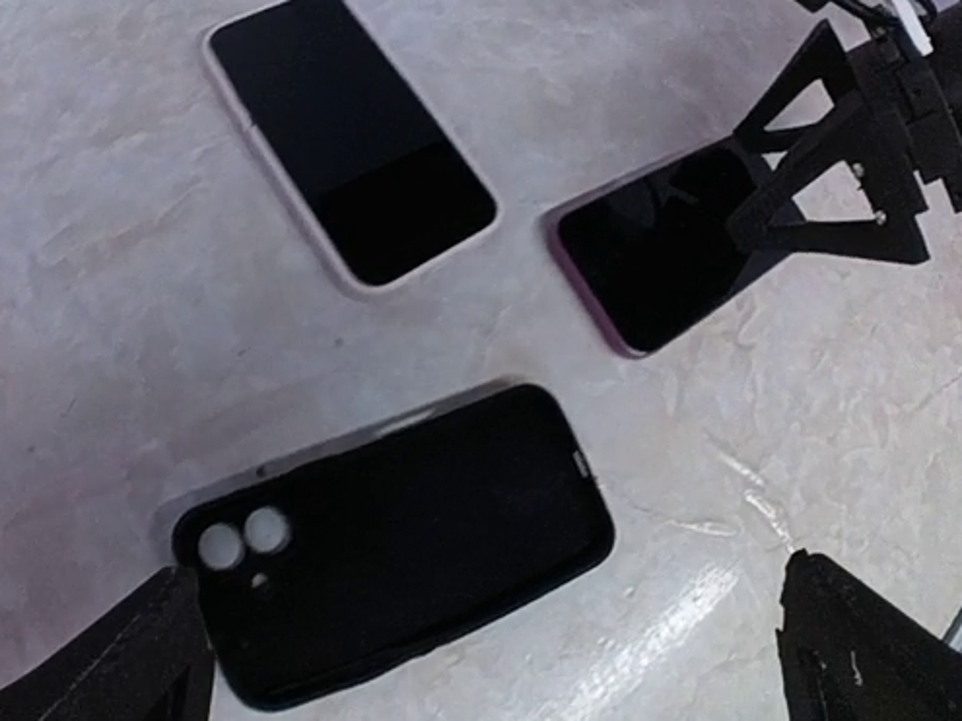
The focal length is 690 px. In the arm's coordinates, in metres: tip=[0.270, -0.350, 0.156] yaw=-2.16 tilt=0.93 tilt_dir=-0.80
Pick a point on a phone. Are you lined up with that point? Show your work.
Phone: at (376, 183)
Spot straight below the gripper: (378, 589)
Gap right in the image ≈ -0.008 m
Gap up in the image ≈ 0.154 m
Image right, in the arm's axes = (cos(yaw), sin(yaw)) = (cos(-2.16), sin(-2.16)) = (-0.556, -0.831)
Image up, in the arm's axes = (-sin(yaw), cos(yaw)) = (0.831, -0.556)
Move = gap right · image right + gap up · image up = -0.008 · (-0.556, -0.831) + 0.154 · (0.831, -0.556) = (0.132, -0.079) m
New position = tip + move = (0.270, -0.350) + (0.132, -0.079) = (0.402, -0.429) m
Length of the move = √(0.132² + (-0.079)²) = 0.154 m
Lined up (within 0.02 m)? 0.154 ≥ 0.02, so no
